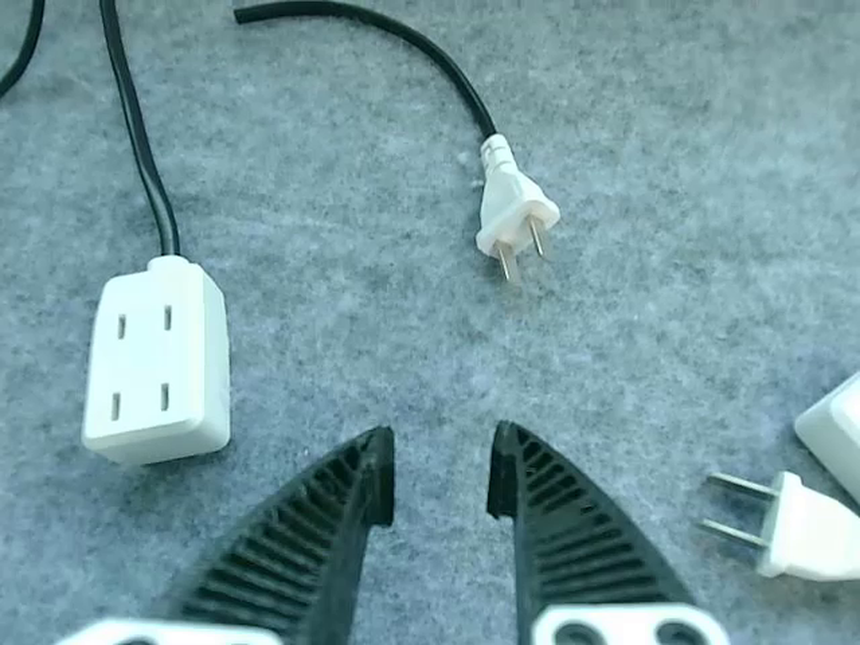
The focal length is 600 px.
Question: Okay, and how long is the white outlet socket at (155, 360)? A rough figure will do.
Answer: 2 inches

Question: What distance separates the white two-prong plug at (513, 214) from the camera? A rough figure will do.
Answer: 7 inches

